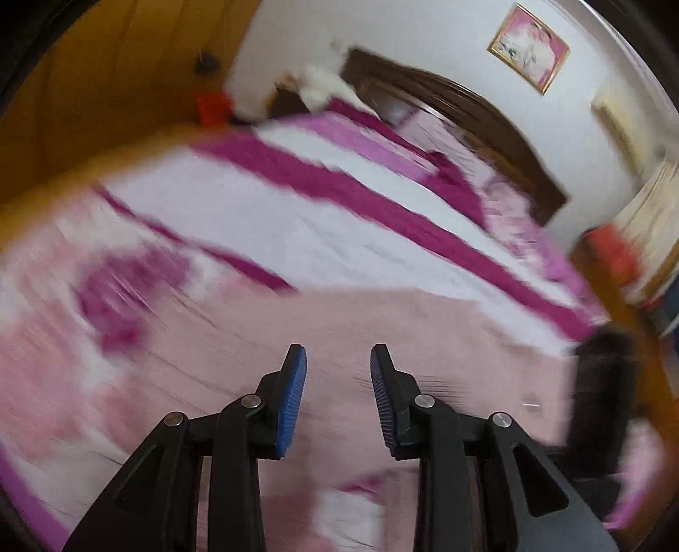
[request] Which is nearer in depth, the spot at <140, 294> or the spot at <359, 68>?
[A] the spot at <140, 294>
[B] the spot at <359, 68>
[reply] A
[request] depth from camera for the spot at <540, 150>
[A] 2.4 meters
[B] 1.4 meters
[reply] B
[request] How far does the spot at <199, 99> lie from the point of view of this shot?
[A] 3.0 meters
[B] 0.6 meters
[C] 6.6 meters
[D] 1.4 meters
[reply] D
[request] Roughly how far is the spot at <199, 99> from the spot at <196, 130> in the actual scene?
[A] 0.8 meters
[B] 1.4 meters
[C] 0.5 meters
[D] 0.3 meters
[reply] D
